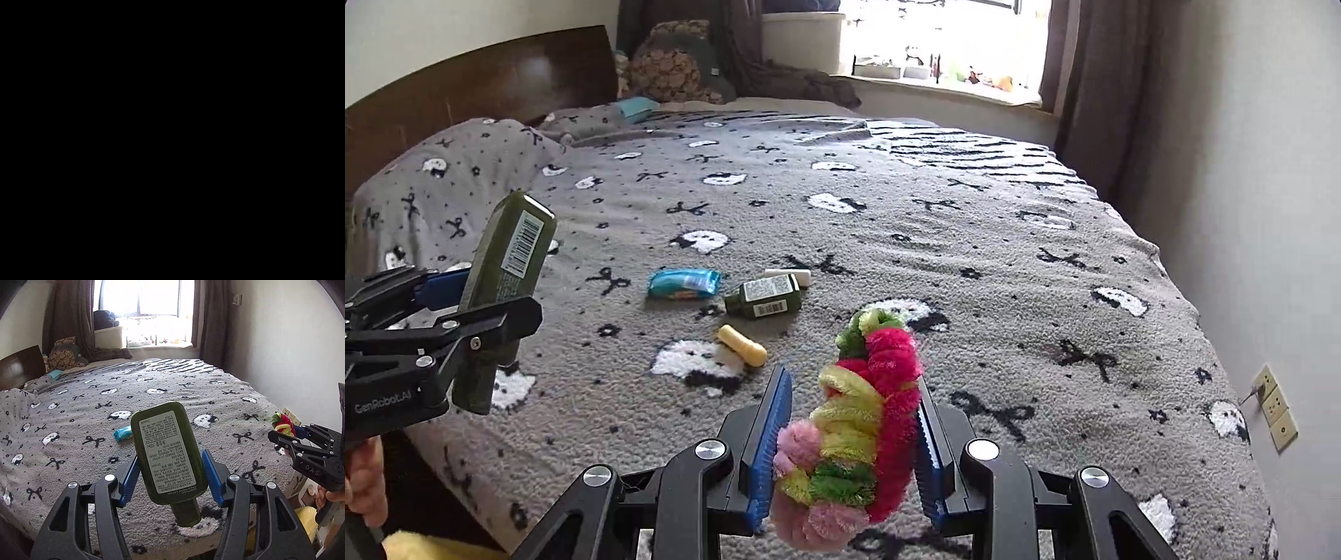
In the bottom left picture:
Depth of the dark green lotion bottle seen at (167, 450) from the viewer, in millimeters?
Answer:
about 91mm
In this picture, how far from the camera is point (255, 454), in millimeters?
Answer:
about 327mm
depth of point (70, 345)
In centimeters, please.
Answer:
about 104.1cm
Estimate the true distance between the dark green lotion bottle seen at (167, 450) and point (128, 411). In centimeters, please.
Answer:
about 44.2cm
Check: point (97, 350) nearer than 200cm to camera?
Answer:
yes
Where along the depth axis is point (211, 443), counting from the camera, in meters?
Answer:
about 0.372m
